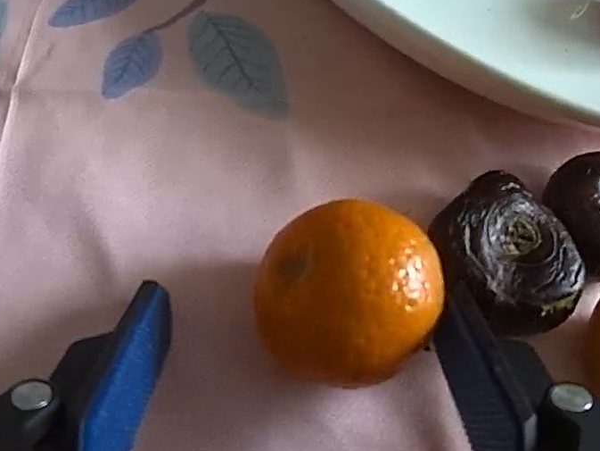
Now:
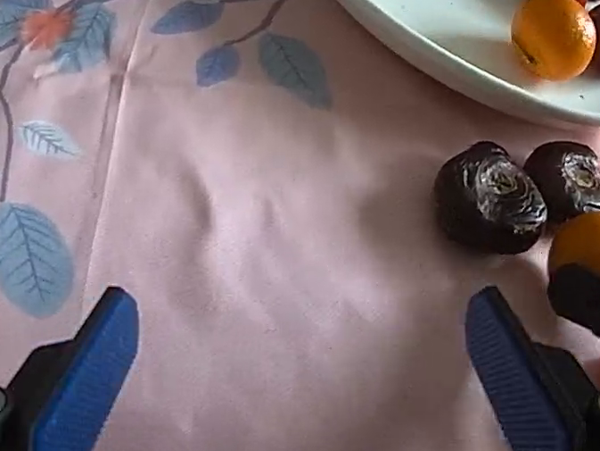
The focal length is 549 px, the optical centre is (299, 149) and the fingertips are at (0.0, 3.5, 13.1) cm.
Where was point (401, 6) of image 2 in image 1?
out of view
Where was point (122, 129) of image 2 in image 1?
[5, 166]
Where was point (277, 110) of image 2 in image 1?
[211, 124]
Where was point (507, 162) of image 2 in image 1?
[525, 202]
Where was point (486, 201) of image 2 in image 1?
[499, 272]
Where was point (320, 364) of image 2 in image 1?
out of view
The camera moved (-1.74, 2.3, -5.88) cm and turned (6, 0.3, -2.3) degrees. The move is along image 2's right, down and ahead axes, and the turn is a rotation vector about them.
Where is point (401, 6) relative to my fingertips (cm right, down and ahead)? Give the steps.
In image 1: out of view, so can't triangulate
Estimated depth ≈ 25.3 cm
Right of the camera ≈ 4.9 cm
Down from the camera ≈ -6.8 cm
From the fingertips = (right, down, depth) - fingertips = (4.9, -6.8, 25.3) - (0.0, 3.5, 13.1) = (4.9, -10.3, 12.2) cm
Between the fingers? no
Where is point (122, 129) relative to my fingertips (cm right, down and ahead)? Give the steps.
In image 1: (5, 166)
Lens distortion: too large to triangulate
Estimated depth ≈ 19.2 cm
Right of the camera ≈ -6.4 cm
Down from the camera ≈ -0.7 cm
From the fingertips = (right, down, depth) - fingertips = (-6.4, -0.7, 19.2) - (0.0, 3.5, 13.1) = (-6.4, -4.2, 6.1) cm
Between the fingers? no
